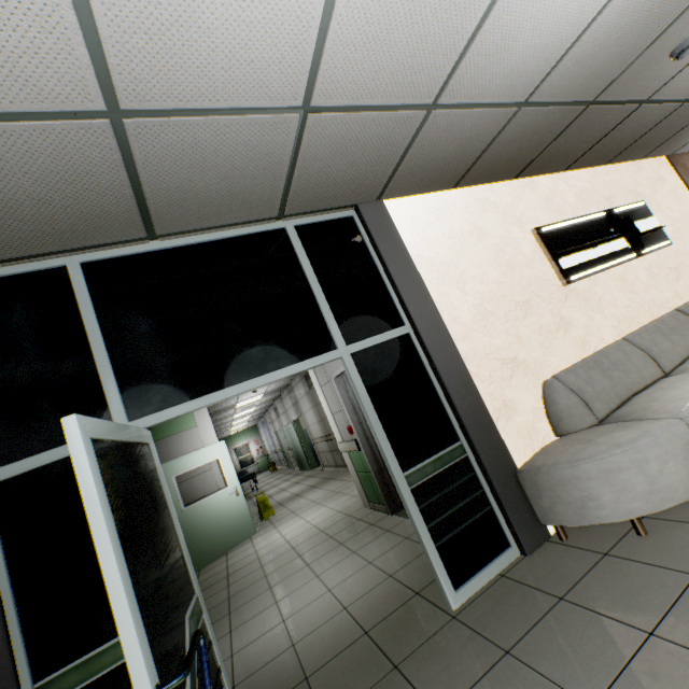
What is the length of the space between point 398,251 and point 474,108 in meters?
1.22

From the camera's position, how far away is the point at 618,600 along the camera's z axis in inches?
76.8

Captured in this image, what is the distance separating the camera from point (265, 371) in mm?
2576

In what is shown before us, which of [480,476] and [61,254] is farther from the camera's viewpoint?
[480,476]

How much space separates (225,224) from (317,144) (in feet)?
3.09

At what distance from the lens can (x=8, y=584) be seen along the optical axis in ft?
5.84

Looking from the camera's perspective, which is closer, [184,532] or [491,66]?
[491,66]

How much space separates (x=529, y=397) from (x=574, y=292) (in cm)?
156

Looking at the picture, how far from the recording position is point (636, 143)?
4715 mm

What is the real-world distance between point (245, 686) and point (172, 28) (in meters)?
4.07

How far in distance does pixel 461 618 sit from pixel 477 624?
0.14m

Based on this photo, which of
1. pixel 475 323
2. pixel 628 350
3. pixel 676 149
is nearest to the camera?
pixel 475 323

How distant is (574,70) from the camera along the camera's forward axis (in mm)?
2732

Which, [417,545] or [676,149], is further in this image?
[676,149]

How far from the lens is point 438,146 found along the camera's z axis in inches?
116

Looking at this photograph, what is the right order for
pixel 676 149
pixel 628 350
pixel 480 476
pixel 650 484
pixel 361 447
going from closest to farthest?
pixel 650 484
pixel 480 476
pixel 628 350
pixel 361 447
pixel 676 149

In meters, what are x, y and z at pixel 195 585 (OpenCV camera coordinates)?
(-0.88, 1.41, 2.03)

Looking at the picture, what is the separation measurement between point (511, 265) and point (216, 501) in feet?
22.1

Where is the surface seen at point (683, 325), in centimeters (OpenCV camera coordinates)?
(388, -22, 395)

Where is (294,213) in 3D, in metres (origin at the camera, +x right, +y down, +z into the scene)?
(-0.43, -1.13, 2.98)

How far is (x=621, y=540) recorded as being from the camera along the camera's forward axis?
2.40 m

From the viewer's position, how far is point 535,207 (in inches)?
164

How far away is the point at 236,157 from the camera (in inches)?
85.5
